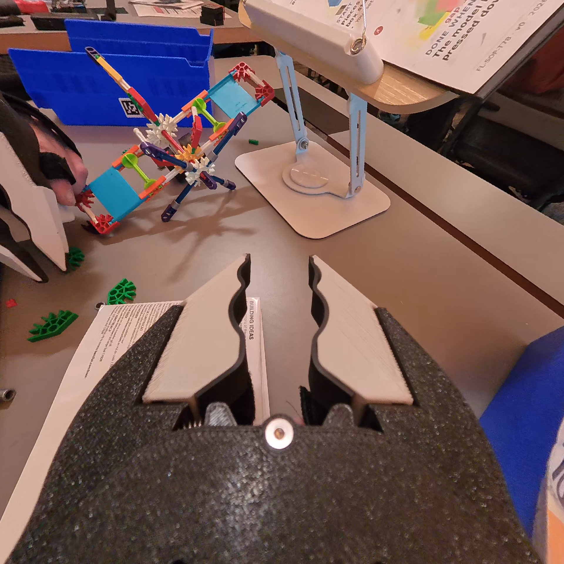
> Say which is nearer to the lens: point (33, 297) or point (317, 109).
point (33, 297)
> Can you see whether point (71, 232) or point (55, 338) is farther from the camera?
point (71, 232)
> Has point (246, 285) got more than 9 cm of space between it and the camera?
yes
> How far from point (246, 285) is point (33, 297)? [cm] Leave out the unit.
24.9
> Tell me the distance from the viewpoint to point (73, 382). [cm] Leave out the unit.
17.4
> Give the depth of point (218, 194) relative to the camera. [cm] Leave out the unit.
34.6
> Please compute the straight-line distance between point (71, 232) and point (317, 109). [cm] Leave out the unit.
54.3
